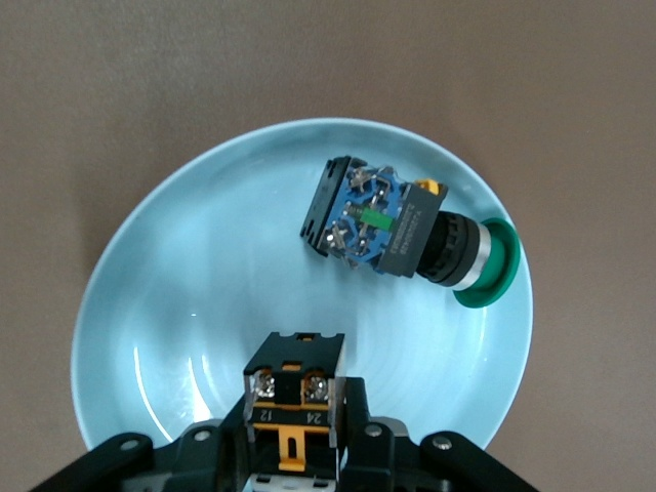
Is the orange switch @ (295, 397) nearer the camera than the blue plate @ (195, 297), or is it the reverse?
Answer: the orange switch
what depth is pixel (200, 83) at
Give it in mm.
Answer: 141 mm
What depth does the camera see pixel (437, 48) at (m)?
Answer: 0.161 m
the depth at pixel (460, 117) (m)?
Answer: 0.170 m
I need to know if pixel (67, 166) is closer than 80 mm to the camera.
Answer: no
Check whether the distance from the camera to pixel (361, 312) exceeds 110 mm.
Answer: yes
